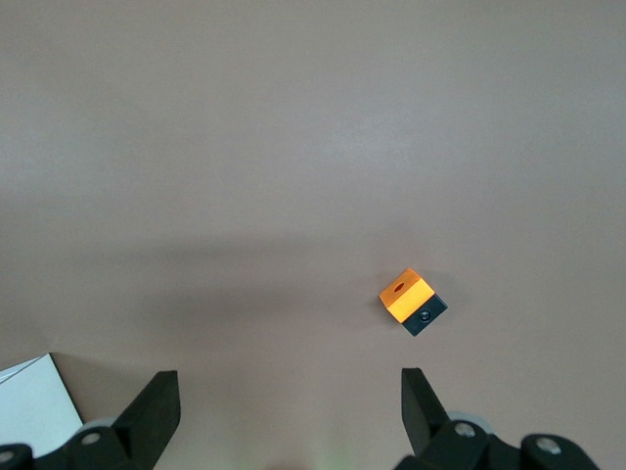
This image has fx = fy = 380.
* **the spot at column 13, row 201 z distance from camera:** 24.5 inches.
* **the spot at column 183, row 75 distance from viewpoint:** 23.4 inches.
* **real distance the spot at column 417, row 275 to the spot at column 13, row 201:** 26.5 inches.
